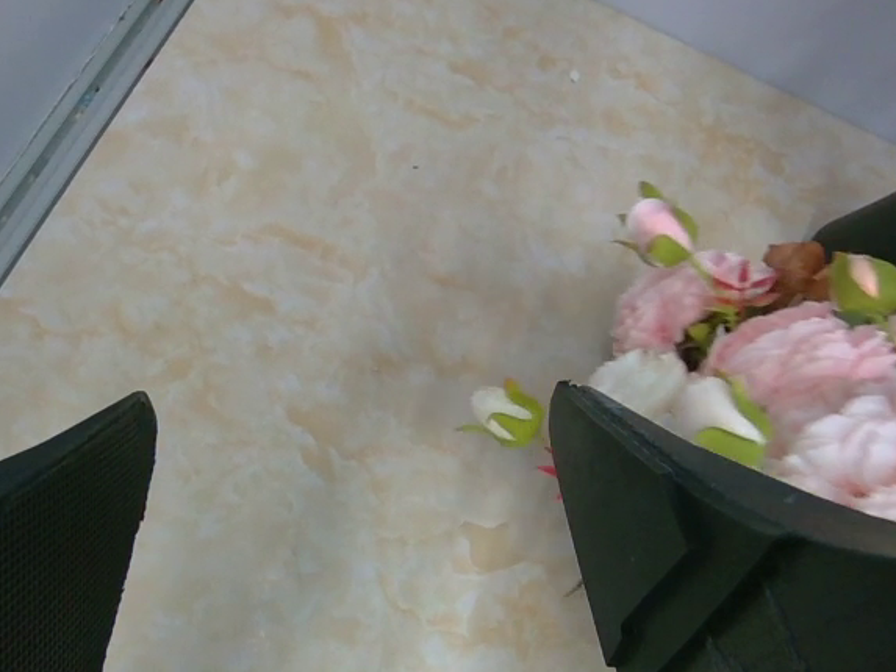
Would the hand remain short of the bouquet following a 10 centimetres forward move along its axis? Return a boolean. False
From the jaws, how far left or right is the bouquet? Use a full sentence. The sideways correction needed to align the end effector with the bouquet is 16.6 centimetres to the right.
